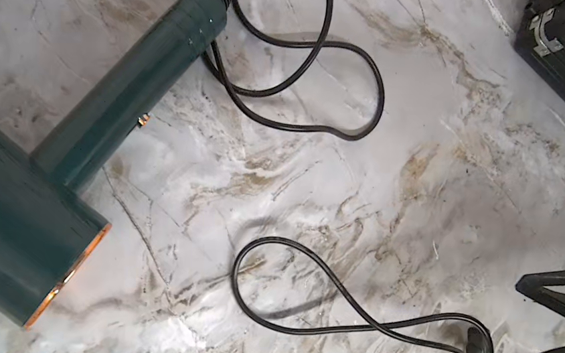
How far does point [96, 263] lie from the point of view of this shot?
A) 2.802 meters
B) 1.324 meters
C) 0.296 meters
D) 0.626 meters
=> C
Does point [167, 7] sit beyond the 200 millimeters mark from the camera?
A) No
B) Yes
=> B
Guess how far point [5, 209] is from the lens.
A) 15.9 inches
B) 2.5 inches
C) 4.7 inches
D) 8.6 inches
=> D
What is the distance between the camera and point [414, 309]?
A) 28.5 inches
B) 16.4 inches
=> B
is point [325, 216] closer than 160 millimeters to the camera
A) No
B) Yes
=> A
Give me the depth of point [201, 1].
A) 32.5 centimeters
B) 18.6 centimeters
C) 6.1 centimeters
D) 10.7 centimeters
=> A
